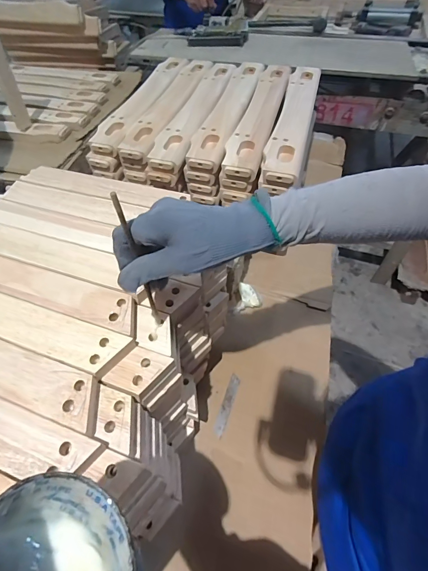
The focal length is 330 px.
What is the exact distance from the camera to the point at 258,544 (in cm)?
51.2

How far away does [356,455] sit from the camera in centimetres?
39.4

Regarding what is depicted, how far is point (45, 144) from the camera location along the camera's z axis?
0.868 metres

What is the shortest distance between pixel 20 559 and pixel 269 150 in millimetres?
615

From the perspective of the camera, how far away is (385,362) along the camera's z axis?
1.433m

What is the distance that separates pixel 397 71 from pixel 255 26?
1.946 feet

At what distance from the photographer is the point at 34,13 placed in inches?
41.38

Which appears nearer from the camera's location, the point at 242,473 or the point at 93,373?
the point at 93,373

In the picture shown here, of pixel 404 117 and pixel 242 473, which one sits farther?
pixel 404 117

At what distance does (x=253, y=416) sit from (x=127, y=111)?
27.14 inches

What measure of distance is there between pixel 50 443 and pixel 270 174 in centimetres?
49.4

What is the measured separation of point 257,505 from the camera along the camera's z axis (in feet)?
1.755

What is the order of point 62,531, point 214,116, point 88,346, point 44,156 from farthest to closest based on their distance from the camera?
point 44,156 > point 214,116 > point 88,346 > point 62,531

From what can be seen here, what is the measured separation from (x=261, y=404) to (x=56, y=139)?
852 mm

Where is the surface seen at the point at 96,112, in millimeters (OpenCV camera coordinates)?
(-382, -562, 969)

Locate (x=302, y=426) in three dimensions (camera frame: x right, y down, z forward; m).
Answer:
(0.137, 0.213, 0.585)

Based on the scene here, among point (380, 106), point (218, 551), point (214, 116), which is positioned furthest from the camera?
point (380, 106)

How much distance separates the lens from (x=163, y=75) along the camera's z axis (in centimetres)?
84.4

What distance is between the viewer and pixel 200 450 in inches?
22.46

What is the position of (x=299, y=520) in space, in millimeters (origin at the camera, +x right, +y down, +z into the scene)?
(113, 309, 526)

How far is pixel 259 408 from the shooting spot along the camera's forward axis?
59.8 cm

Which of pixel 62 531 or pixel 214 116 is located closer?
pixel 62 531

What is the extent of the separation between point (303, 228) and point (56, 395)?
0.875ft
